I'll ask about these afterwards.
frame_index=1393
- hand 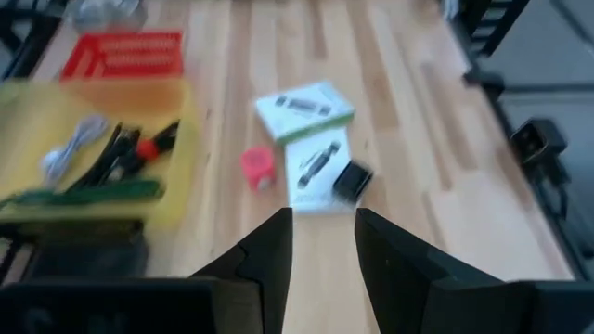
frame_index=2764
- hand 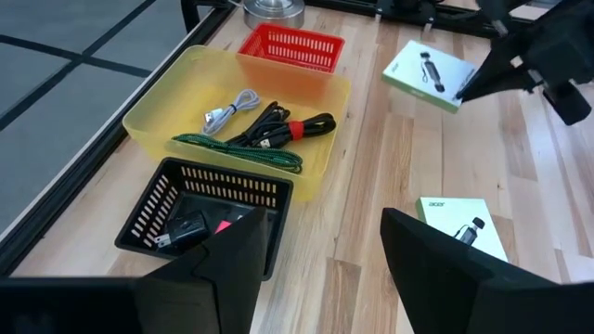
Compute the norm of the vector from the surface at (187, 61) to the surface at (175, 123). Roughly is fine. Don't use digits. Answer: ten centimetres
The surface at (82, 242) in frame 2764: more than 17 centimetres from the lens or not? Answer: yes
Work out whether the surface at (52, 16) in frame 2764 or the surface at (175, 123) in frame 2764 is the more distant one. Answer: the surface at (52, 16) in frame 2764
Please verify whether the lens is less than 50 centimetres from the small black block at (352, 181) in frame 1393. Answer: yes
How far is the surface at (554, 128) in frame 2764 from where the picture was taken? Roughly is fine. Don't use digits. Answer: forty-eight centimetres
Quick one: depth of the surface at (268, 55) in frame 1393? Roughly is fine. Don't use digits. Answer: fifty-one centimetres
